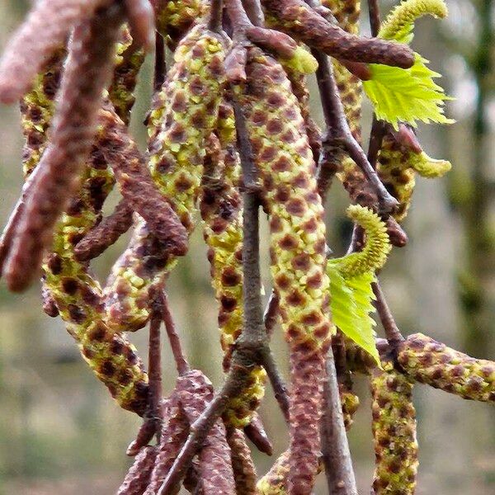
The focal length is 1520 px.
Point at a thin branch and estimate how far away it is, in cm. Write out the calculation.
Position in the image: (153, 378)
Endpoints: (134, 455), (158, 287)
Size in the image = √((158 − 134)² + (455 − 287)²) = 170 px
True size ≈ 2.4 cm
Distance from the camera = focal length × true size / size in the image = 1520 × 2.4 / 170 = 21.5 cm
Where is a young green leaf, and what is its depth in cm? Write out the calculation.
Position in the image: (358, 280)
Endpoints: (353, 340), (366, 208)
Size in the image = √((366 − 353)² + (340 − 208)²) = 133 px
True size ≈ 1.9 cm
Distance from the camera = focal length × true size / size in the image = 1520 × 1.9 / 133 = 21.7 cm
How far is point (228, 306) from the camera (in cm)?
20.5
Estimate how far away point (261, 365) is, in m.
0.19
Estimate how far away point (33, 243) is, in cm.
13.6
